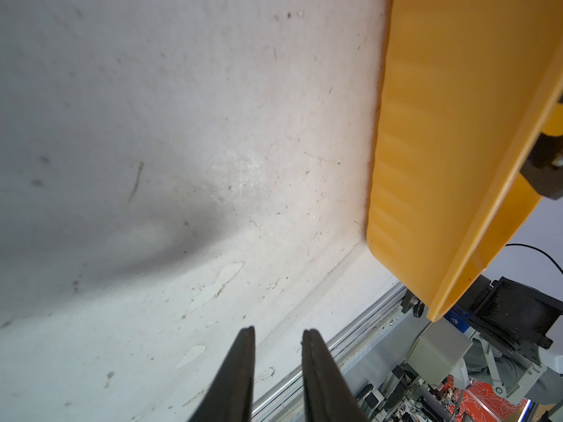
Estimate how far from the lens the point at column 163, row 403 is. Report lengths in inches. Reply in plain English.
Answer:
The distance between the lens and the point at column 163, row 403 is 5.6 in.
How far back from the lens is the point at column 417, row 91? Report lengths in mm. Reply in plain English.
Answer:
Seen from the camera, the point at column 417, row 91 lies at a depth of 100 mm.
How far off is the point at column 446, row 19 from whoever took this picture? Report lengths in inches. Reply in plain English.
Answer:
In camera coordinates, the point at column 446, row 19 has a depth of 3.1 in.
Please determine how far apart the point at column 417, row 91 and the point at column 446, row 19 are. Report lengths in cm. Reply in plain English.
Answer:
A string stretched from the point at column 417, row 91 to the point at column 446, row 19 would measure 2.5 cm.
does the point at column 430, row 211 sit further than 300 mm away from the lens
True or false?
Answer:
False
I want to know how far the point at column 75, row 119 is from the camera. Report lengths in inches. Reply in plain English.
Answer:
The distance between the lens and the point at column 75, row 119 is 2.4 in.
